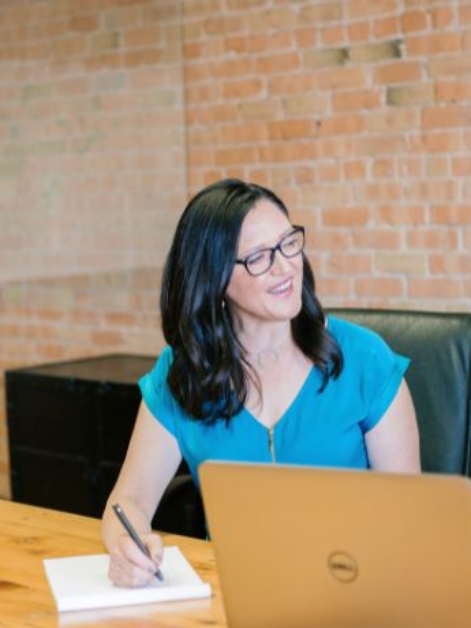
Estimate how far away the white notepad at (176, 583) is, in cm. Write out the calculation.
Endpoints: (49, 587), (197, 572)
True span ≈ 21.2 cm
Span in pixels = sqrt((197 - 49)^2 + (587 - 572)^2) = 149 px
Focal length ≈ 1280 px
Distance from the camera = focal length * true span / span in pixels = 1280 * 21.2 / 149 = 182.1 cm
